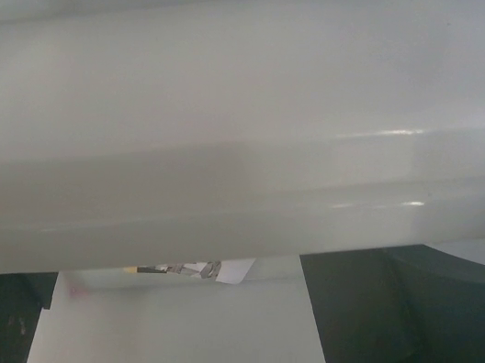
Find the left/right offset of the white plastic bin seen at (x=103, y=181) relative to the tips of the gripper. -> 11 millimeters to the left
